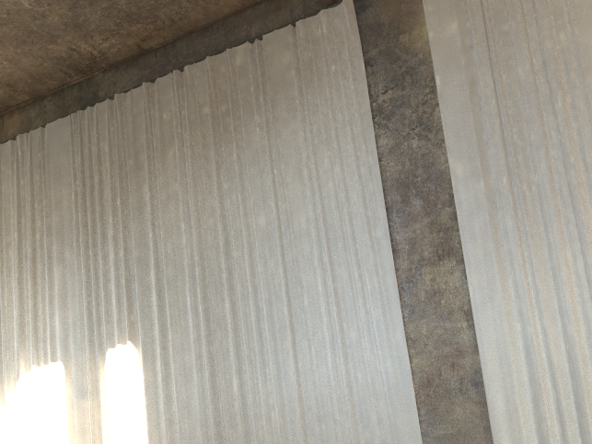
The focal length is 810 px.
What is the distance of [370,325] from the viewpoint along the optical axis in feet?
35.1

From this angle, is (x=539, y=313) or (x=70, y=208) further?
(x=70, y=208)

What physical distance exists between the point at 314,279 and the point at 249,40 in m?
4.08

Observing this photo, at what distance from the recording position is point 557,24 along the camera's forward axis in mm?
10881

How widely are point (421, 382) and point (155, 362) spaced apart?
13.5 ft

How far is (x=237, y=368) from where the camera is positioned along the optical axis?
1132 cm

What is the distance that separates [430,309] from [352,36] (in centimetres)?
420

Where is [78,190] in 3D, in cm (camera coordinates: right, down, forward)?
(-358, -50, 1362)

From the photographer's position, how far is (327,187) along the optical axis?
11.6 m

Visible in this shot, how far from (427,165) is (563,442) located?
4.13 m

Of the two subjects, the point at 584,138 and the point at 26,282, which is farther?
the point at 26,282

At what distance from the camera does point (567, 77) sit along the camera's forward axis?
1059 centimetres

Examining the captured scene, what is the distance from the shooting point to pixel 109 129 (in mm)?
13776

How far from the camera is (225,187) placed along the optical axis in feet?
40.8

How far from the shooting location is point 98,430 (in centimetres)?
1210

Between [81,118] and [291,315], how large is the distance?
5.48 m

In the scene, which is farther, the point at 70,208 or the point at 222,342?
the point at 70,208

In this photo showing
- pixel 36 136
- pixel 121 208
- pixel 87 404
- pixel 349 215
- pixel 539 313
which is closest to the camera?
pixel 539 313

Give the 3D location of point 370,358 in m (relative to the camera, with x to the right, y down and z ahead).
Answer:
(0.98, 1.78, 10.51)

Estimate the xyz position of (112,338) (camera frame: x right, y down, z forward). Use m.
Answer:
(-2.86, 1.81, 12.50)

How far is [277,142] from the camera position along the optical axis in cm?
1221

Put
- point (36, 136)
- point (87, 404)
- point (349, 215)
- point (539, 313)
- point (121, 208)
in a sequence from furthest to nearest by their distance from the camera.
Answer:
point (36, 136) > point (121, 208) > point (87, 404) > point (349, 215) > point (539, 313)

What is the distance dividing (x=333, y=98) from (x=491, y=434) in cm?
527
